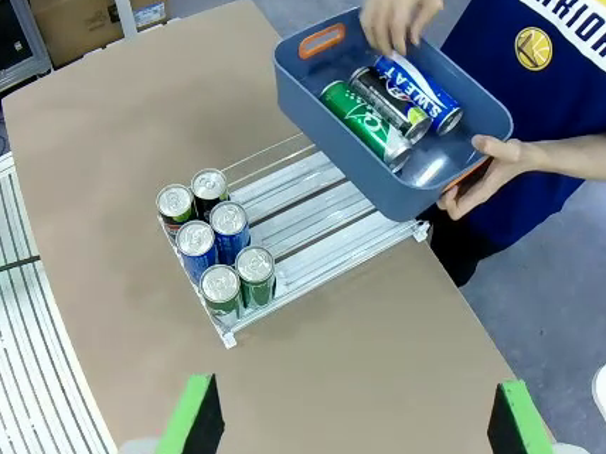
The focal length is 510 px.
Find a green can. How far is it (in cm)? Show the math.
Location: (374, 130)
Opposite edges: (328, 85), (406, 161)
Size in pixels = √((406 − 328)² + (161 − 85)²) = 109 px
Actual size ≈ 14.2 cm
Depth = focal length × actual size ÷ size in pixels = 510 × 14.2 ÷ 109 = 66.4 cm
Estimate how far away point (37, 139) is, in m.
0.841
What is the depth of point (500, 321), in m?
1.793
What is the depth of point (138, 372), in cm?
71.4
